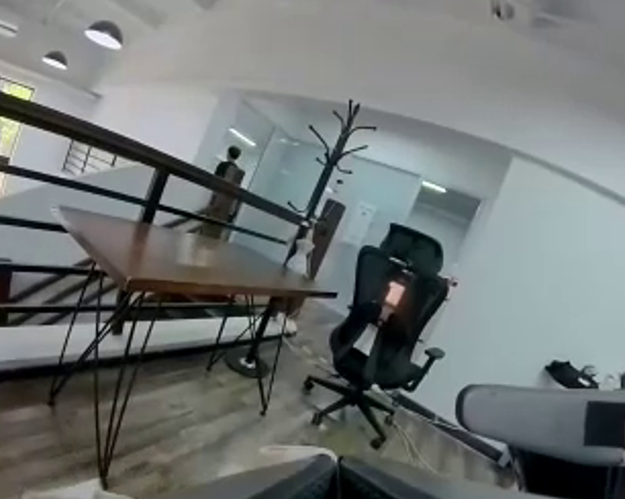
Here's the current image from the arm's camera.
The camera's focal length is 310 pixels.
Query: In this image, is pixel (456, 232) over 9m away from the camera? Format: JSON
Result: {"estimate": false}
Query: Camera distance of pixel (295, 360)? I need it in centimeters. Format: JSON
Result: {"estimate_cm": 217.5}
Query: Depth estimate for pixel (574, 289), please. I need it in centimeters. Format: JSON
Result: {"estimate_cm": 169.4}
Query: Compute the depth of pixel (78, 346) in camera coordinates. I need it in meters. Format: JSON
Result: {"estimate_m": 1.158}
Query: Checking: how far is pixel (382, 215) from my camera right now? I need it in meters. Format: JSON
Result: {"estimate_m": 4.390}
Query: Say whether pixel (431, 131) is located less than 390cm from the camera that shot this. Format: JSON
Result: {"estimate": true}
